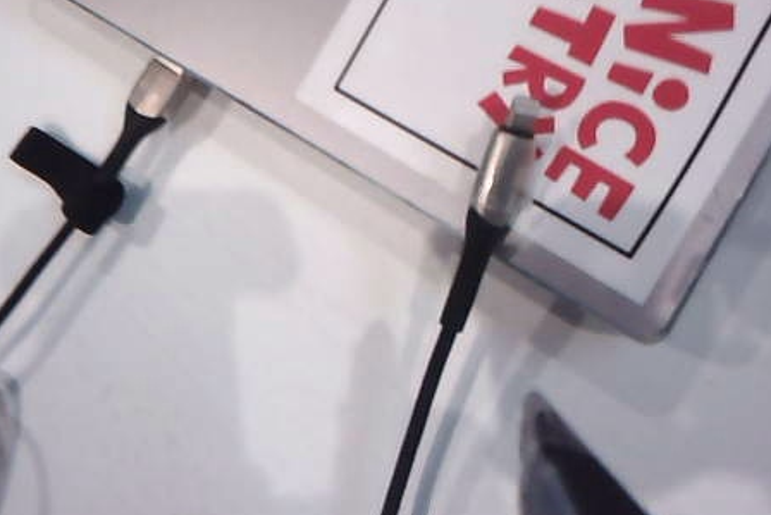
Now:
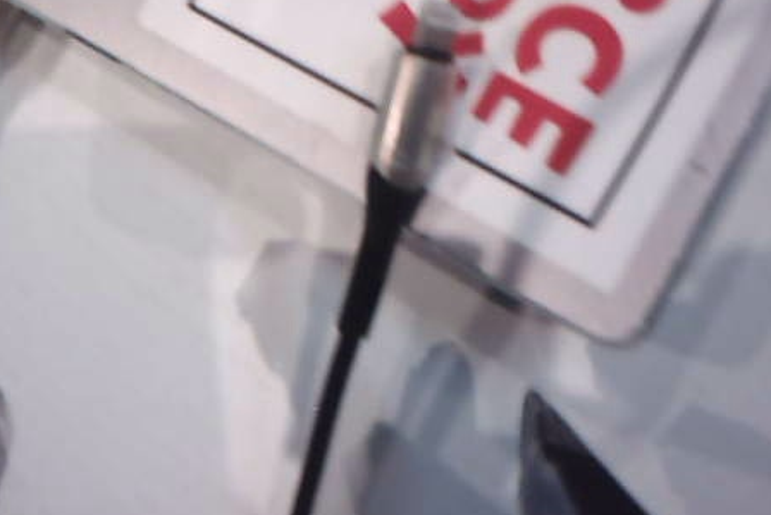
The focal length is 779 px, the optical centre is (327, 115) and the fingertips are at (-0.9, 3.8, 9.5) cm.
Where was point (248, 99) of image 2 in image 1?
[377, 156]
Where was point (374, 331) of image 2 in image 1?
[464, 335]
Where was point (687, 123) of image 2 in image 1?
[700, 188]
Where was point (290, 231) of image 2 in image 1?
[401, 257]
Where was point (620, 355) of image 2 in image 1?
[649, 353]
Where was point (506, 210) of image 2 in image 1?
[568, 244]
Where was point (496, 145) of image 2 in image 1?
[562, 197]
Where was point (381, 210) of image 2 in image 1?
[476, 242]
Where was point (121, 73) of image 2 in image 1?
[274, 133]
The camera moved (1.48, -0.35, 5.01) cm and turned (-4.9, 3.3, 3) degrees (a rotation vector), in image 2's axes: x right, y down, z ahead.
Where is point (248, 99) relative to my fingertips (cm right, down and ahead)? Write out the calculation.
Same point in image 1: (377, 156)
Lens distortion: small
With the camera's turn undone = (377, 156) rotated by (4.9, -3.3, -3) degrees = (332, 88)
Shift in x = 332 − 248 = 84 px
Pixels from centre = 332 − 327 = 5 px
Depth = (focal length × move right − pixels from centre × move ahead) ÷ shift = (779 × 1.48 − 5 × 5.01) ÷ 84 = (1152.92 − 25.05) ÷ 84 = 1127.87 ÷ 84 = 13.4 cm
Right of the camera = (x − centre x) × depth ÷ focal length = (248 − 327) × 13.4 ÷ 779 = -1.4 cm
Down from the camera = (y − centre y) × depth ÷ focal length = (99 − 115) × 13.4 ÷ 779 = -0.3 cm
Offset = (right, down, depth) − fingertips = (-1.4, -0.3, 13.4) − (-0.9, 3.8, 9.5) = (-0.5, -4.1, 3.9) cm
Would the fingertips close on that exact spot? no
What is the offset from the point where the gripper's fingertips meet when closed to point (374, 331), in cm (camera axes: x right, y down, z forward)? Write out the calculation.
Same point in image 1: (464, 335)
Lens distortion: small
With the camera's turn undone = (464, 335) rotated by (4.9, -3.3, -3) degrees = (425, 257)
Shift in y = 257 − 331 = -74 px
Pixels from centre = 257 − 115 = 142 px
Depth = (focal length × move down − pixels from centre × move ahead) ÷ shift = (779 × (-0.35) − 142 × 5.01) ÷ (-74) = (-272.65 − 711.42) ÷ (-74) = -984.07 ÷ (-74) = 13.3 cm
Right of the camera = (x − centre x) × depth ÷ focal length = (374 − 327) × 13.3 ÷ 779 = 0.8 cm
Down from the camera = (y − centre y) × depth ÷ focal length = (331 − 115) × 13.3 ÷ 779 = 3.7 cm
Offset = (right, down, depth) − fingertips = (0.8, 3.7, 13.3) − (-0.9, 3.8, 9.5) = (1.7, -0.1, 3.8) cm
Would the fingertips close on that exact spot? no
